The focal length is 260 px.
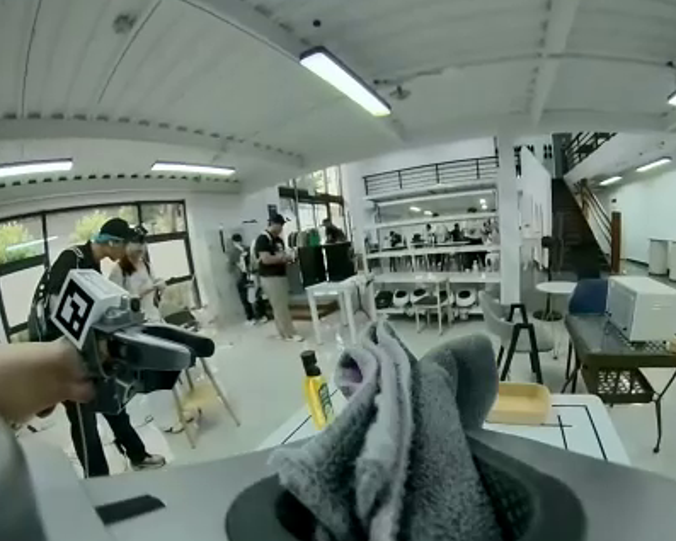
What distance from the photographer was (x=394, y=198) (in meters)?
3.919

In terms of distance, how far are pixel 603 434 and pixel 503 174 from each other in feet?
12.124

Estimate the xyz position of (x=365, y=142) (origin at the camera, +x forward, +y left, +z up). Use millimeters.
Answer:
(4321, -394, 2244)

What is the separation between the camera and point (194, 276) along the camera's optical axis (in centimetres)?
521.9

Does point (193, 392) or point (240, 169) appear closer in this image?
point (193, 392)

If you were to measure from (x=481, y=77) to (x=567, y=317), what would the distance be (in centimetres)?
273.5

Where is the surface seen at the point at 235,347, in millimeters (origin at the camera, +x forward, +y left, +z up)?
(3829, 1575, -1126)

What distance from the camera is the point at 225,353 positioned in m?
3.651

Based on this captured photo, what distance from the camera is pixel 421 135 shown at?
378.8 cm

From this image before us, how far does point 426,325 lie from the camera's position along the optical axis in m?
3.378

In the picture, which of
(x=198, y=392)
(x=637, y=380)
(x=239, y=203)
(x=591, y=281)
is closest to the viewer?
(x=637, y=380)

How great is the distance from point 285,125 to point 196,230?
9.843 ft

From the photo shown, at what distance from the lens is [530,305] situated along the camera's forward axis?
3495 mm

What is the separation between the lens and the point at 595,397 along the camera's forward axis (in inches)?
15.74

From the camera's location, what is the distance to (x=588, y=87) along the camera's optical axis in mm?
1851

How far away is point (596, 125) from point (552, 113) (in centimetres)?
69.3

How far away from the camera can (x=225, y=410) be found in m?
2.211

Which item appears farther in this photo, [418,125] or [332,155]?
[332,155]

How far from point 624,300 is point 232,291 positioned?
6.006 metres

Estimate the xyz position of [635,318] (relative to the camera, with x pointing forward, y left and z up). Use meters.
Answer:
(0.682, -1.373, -0.194)

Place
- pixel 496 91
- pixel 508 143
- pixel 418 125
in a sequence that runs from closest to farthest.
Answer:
pixel 496 91
pixel 508 143
pixel 418 125

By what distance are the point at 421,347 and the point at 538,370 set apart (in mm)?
1548

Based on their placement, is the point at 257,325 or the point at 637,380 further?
the point at 257,325
